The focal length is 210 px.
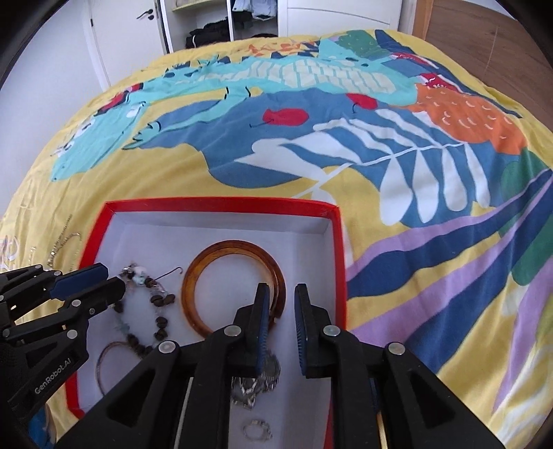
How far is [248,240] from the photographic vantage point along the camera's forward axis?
0.162 m

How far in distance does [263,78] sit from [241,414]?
48.3cm

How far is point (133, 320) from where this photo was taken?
0.132 m

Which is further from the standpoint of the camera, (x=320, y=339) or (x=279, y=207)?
(x=279, y=207)

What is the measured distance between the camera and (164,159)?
8.47 inches

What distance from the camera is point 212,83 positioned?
0.333 m

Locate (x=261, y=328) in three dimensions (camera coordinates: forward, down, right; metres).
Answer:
(0.082, 0.038, -0.008)

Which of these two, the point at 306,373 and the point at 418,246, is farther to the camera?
the point at 418,246

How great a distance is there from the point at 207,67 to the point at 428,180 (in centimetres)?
59.1

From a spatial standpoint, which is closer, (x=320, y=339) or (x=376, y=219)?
(x=320, y=339)

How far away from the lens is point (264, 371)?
114mm

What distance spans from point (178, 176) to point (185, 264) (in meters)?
0.100

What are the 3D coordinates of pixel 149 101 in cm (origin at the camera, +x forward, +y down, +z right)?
(33.7, -29.8, -29.3)

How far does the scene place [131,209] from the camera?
151 mm

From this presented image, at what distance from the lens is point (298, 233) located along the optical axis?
0.163 meters

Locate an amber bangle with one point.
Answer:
[225,256]

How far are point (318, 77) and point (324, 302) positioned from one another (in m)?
0.406

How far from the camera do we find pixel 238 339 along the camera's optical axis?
2.83 inches
